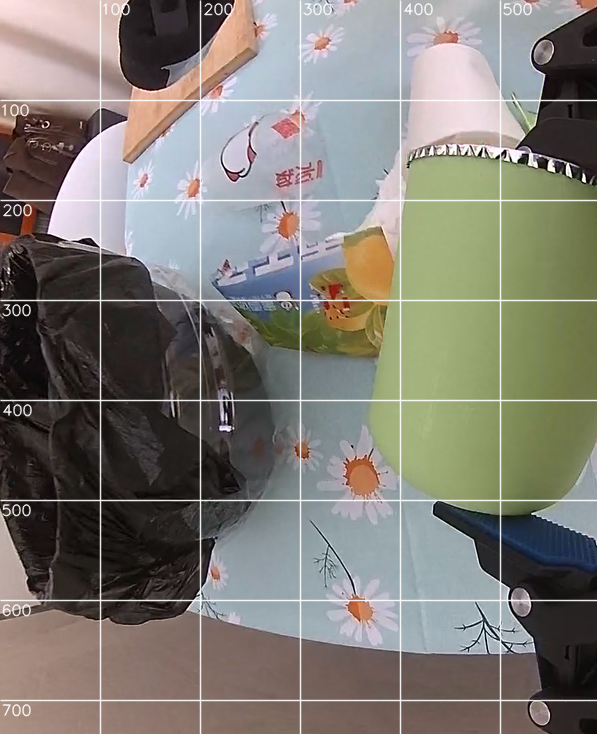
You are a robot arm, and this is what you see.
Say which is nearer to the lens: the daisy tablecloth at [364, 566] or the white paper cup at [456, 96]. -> the white paper cup
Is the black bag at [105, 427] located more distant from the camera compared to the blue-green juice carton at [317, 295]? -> no
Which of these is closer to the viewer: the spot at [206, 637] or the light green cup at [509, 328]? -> the light green cup at [509, 328]
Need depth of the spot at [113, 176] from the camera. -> approximately 531 mm
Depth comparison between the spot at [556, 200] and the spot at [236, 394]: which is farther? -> the spot at [236, 394]
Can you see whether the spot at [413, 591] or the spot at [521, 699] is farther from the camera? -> the spot at [521, 699]
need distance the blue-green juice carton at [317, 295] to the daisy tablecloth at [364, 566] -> approximately 187 mm
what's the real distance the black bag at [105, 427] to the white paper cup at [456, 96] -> approximately 244 mm
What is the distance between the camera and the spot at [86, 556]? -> approximately 163 mm
